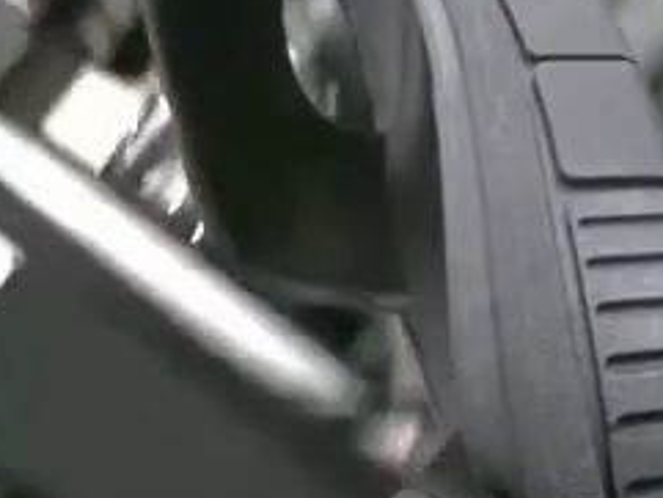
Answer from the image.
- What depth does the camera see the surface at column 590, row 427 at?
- Estimated at 67 millimetres.
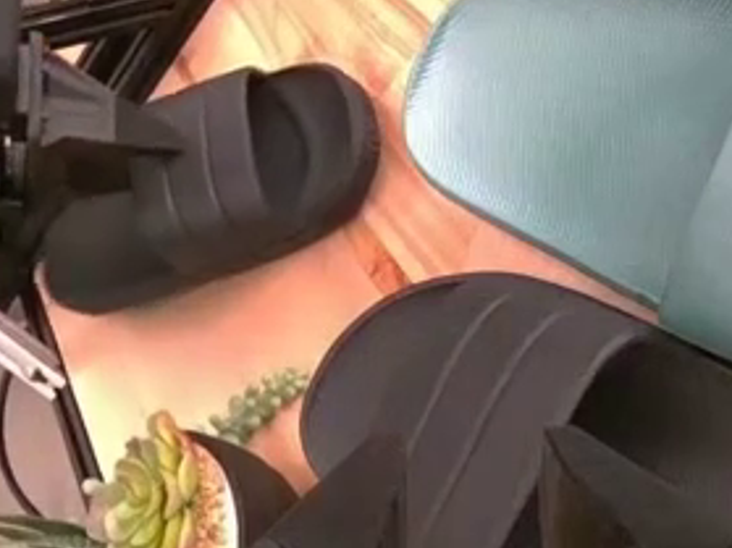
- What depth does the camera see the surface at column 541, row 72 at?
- Estimated at 266 millimetres.
